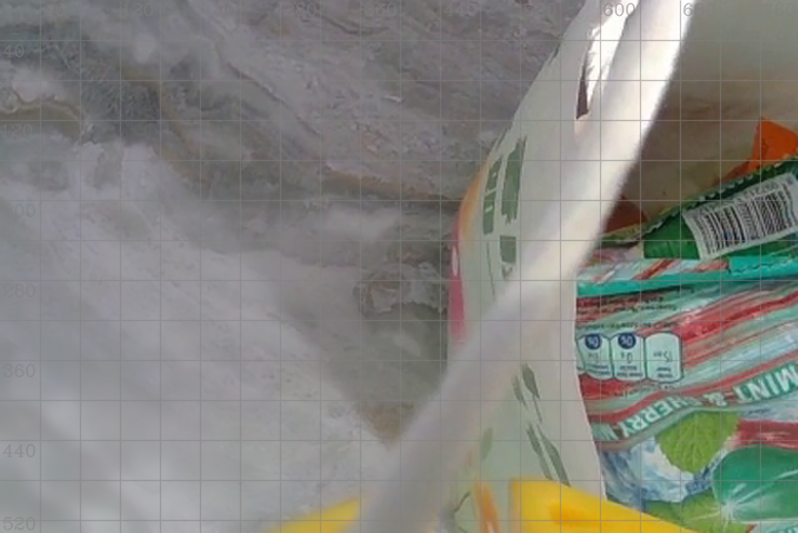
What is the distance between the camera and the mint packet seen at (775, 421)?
17.0 cm.
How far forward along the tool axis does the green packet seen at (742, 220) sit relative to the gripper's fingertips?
12.4 cm.
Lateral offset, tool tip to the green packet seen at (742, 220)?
8.1 cm to the right.
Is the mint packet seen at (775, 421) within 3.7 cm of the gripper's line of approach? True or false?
False.
